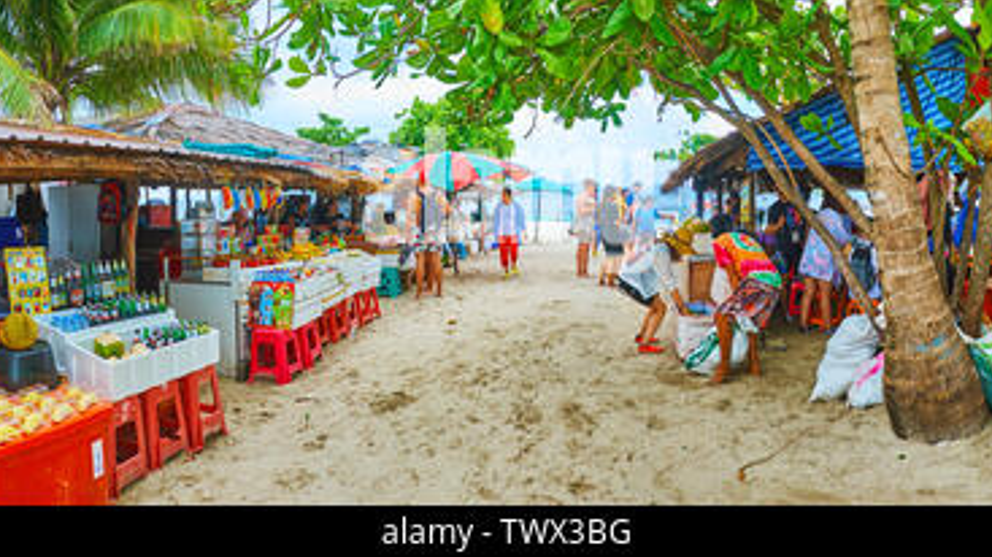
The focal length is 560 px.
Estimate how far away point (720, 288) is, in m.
5.297
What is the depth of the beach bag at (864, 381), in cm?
388.2
